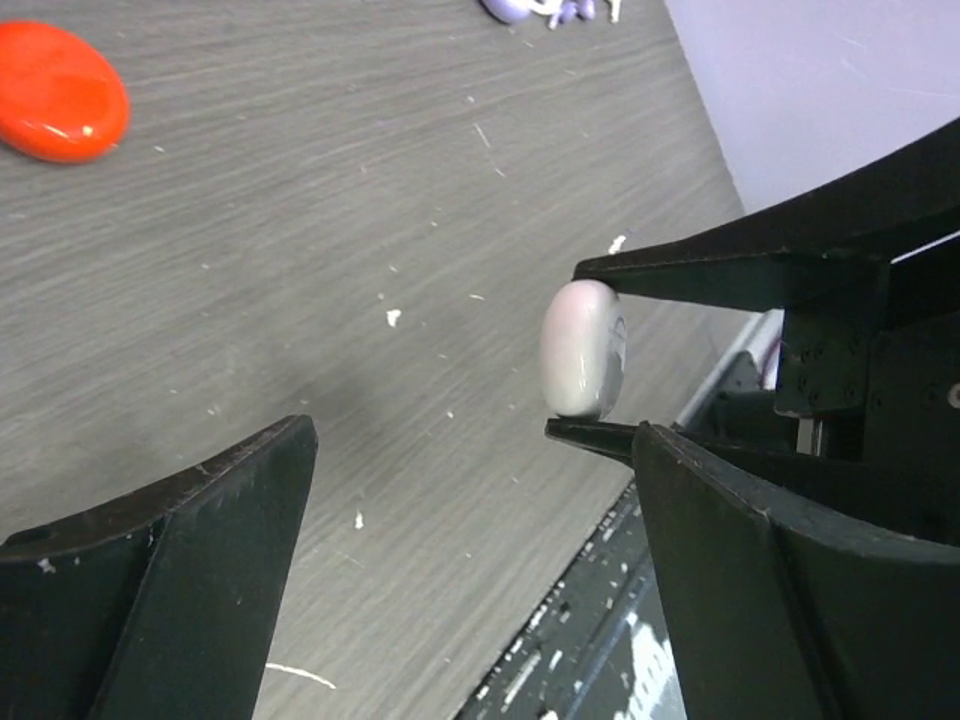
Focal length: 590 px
The forward distance from the fingertips along the gripper's axis to the red-orange cap is 122 millimetres.
In this image, the red-orange cap sits on the gripper's left.
